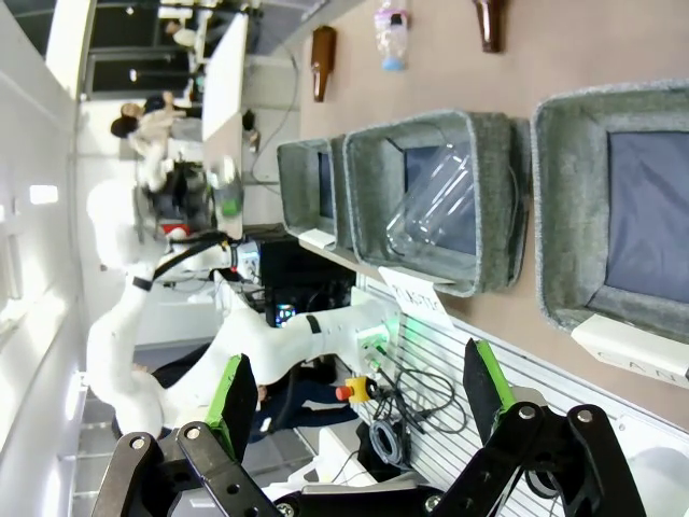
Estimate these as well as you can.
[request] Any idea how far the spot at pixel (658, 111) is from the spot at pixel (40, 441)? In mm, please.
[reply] 3799
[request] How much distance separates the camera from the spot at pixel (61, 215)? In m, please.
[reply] 4.103
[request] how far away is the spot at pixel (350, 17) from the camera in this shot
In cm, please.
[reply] 77.4
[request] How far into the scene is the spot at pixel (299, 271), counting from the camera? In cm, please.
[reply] 216.6
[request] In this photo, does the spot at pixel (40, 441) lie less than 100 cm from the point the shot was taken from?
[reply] no
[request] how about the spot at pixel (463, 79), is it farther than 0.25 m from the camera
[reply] yes
